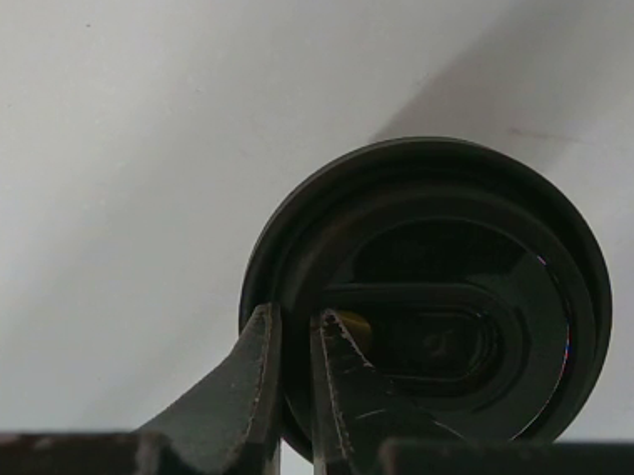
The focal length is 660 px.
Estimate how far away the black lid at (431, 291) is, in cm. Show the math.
Real span: about 8.5 cm
Opposite edges: (239, 306), (608, 279)
Apparent span = sqrt((608 - 239)^2 + (306 - 279)^2) = 370 px
Depth = focal length * real span / apparent span = 660 * 8.5 / 370 = 15.2 cm
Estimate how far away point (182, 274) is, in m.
0.26
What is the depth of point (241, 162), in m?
0.25
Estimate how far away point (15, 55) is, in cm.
24.3
